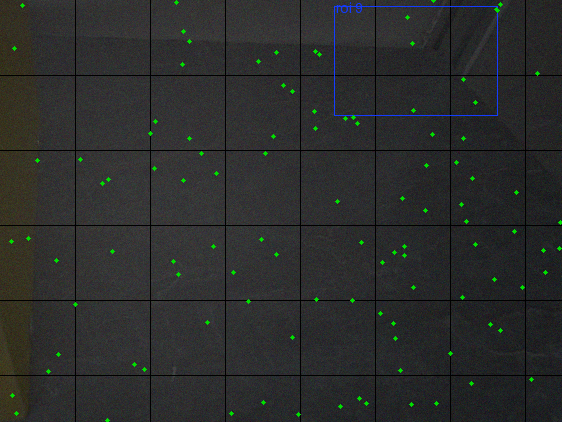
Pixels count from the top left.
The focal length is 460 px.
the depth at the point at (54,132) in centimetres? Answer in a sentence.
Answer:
The estimated depth of the point at (54,132) from the camera is 27.8 cm.
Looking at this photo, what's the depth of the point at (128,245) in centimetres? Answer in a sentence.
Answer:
The picture puts the point at (128,245) at a depth of 23.2 cm.
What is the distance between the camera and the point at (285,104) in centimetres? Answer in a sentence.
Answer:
The depth of the point at (285,104) is 36.5 cm.
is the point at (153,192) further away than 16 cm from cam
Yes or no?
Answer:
Yes
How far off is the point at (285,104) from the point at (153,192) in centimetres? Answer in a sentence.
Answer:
A straight line from the point at (153,192) to the point at (285,104) would be 13.9 cm long.
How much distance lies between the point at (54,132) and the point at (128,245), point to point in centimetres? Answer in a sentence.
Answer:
The estimated distance from the point at (128,245) to the point at (54,132) is 10.5 cm.
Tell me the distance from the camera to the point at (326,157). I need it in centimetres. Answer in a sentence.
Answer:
Measured from the camera, the point at (326,157) is 33.0 cm away.
